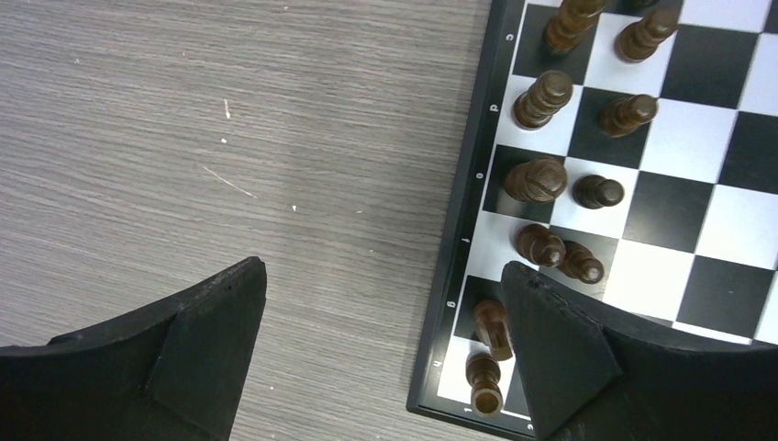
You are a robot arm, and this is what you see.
The side offset from the fingertips to the board @ (682, 243) works out to 132 millimeters right.
Along the tool axis, the board @ (682, 243) sits beyond the tool tip by 22 millimeters.
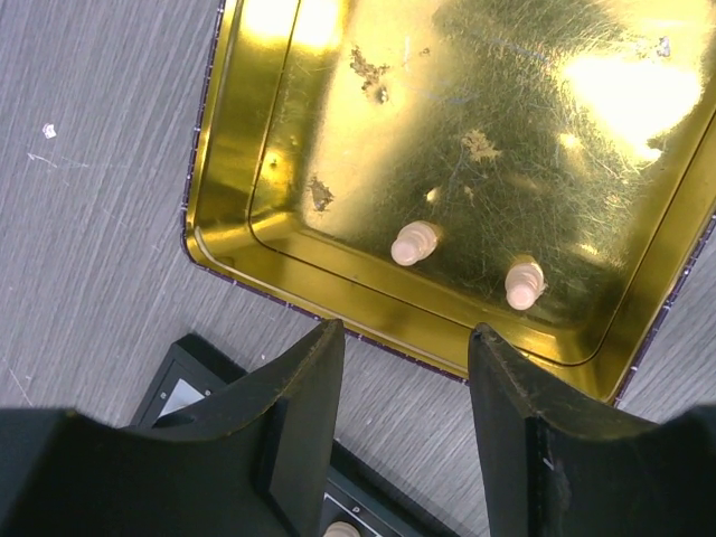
The side offset from the fingertips to the gold tray @ (538, 123) works out to 53 millimeters right.
Along the tool axis, the gold tray @ (538, 123) sits beyond the tool tip by 85 millimeters.
